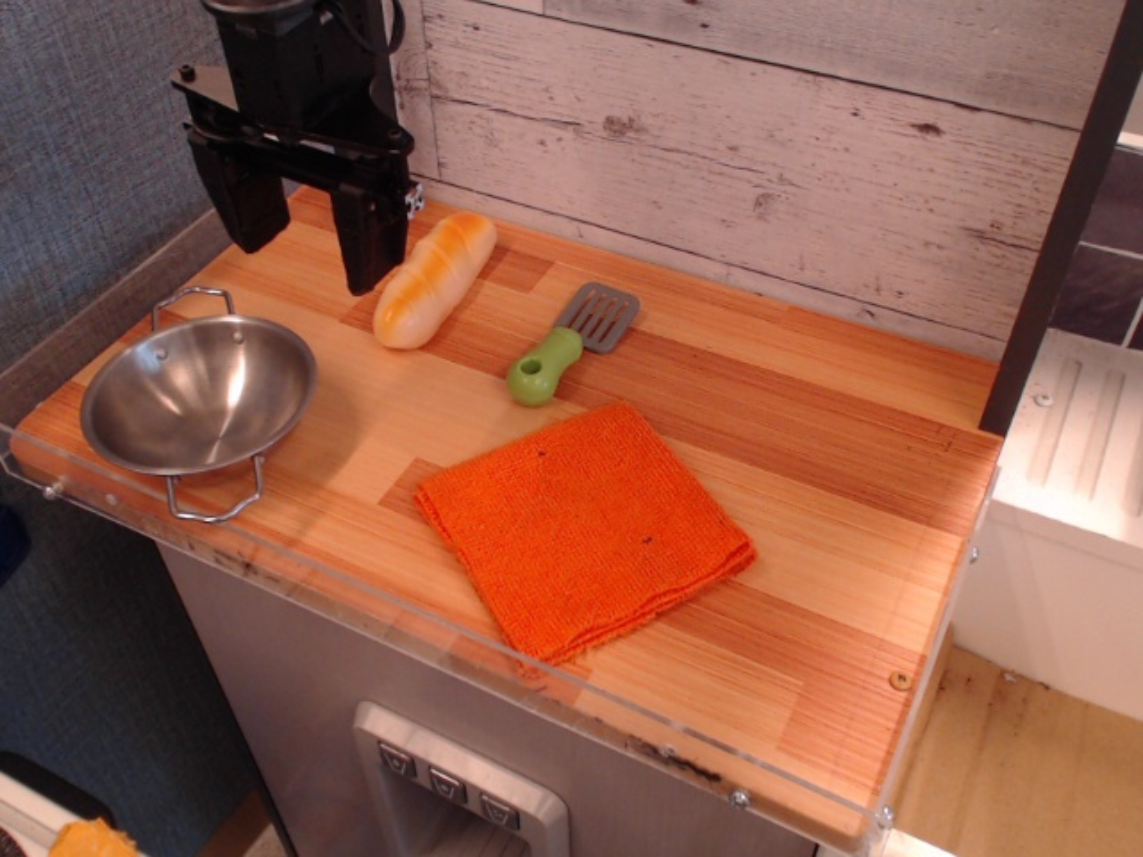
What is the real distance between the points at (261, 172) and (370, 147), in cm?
7.8
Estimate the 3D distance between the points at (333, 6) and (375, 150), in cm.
5.0
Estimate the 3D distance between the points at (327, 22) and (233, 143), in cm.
6.6
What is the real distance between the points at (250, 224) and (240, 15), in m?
0.10
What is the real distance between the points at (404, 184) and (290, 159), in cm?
4.8
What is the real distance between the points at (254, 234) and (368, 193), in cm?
8.0
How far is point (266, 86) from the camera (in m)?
0.36
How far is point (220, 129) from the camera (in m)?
0.40
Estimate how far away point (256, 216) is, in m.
0.43
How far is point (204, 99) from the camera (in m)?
0.39
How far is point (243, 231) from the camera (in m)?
0.42
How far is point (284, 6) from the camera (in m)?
0.34
